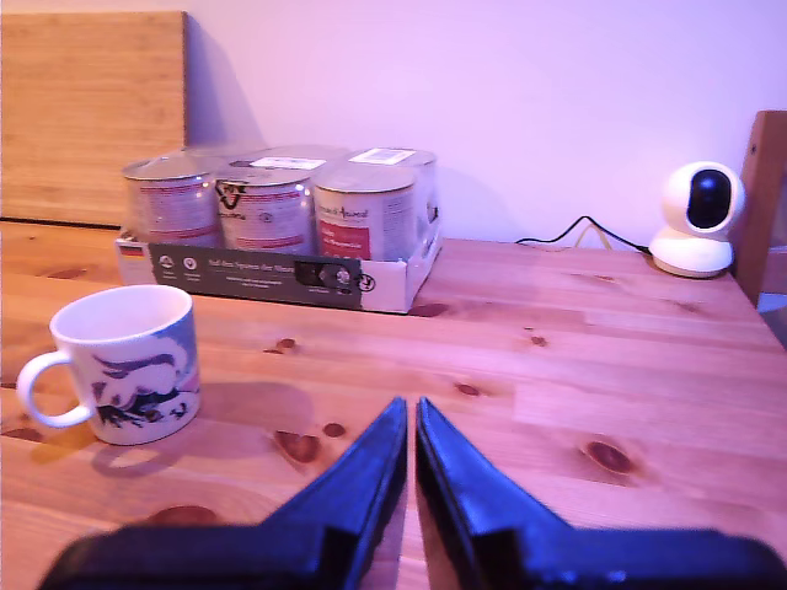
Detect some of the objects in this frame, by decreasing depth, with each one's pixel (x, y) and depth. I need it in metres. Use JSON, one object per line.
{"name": "wooden board", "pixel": [86, 96], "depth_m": 0.772}
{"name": "white security camera", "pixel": [702, 200], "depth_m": 0.630}
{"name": "tin can", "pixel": [423, 162], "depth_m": 0.613}
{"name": "wooden board", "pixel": [763, 173], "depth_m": 0.612}
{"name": "tin can", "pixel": [171, 196], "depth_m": 0.560}
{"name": "cardboard tray", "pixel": [315, 280], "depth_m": 0.560}
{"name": "tin can", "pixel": [260, 209], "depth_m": 0.541}
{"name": "tin can", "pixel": [363, 210], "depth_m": 0.512}
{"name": "wooden board", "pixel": [615, 389], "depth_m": 0.438}
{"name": "white mug", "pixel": [130, 352], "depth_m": 0.346}

